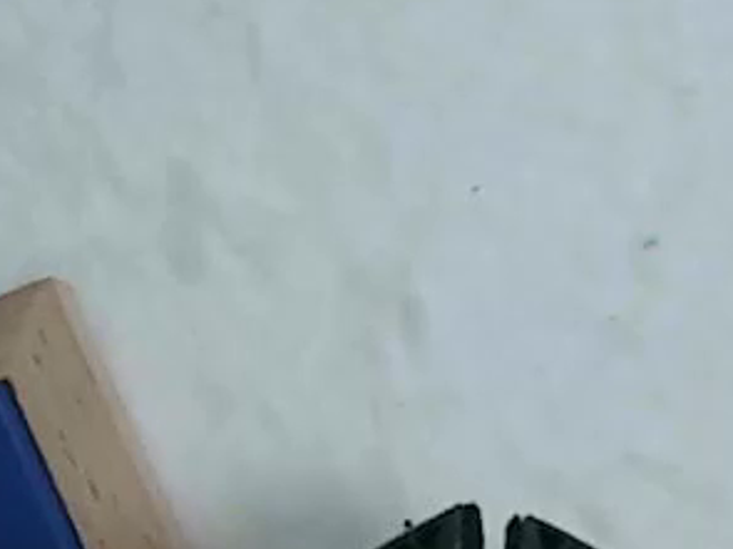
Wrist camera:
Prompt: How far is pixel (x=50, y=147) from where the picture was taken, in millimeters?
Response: Approx. 154 millimetres

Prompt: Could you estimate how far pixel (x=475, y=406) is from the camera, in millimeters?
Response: Approx. 146 millimetres

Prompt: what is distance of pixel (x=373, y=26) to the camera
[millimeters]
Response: Approx. 155 millimetres

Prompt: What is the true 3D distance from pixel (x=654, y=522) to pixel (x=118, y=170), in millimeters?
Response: Approx. 84 millimetres

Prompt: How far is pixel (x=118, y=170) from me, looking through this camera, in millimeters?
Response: Approx. 153 millimetres

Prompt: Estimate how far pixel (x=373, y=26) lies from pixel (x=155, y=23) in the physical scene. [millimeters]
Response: Approx. 28 millimetres

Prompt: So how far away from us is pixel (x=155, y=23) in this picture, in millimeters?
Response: Approx. 156 millimetres

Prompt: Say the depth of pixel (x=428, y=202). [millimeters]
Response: Approx. 151 millimetres

